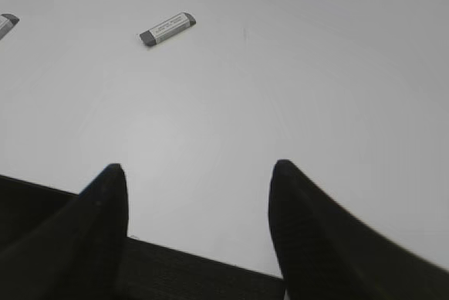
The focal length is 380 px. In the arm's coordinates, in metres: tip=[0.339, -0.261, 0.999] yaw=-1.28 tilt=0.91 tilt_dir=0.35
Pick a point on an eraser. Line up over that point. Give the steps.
Eraser: at (183, 20)
Spot straight below the gripper: (217, 263)
Error right in the picture ≈ -0.027 m
Error up in the picture ≈ 0.246 m
Picture right, in the arm's axes = (cos(yaw), sin(yaw)) = (cos(-1.28), sin(-1.28)) = (0.287, -0.958)
Picture up, in the arm's axes = (-sin(yaw), cos(yaw)) = (0.958, 0.287)
Move = error right × picture right + error up × picture up = -0.027 × (0.287, -0.958) + 0.246 × (0.958, 0.287) = (0.228, 0.096) m
Goal = tip + move = (0.339, -0.261) + (0.228, 0.096) = (0.567, -0.165) m
Distance to move = √(0.228² + 0.096²) = 0.247 m
Already lined up (within 0.02 m)? 0.247 ≥ 0.02, so no
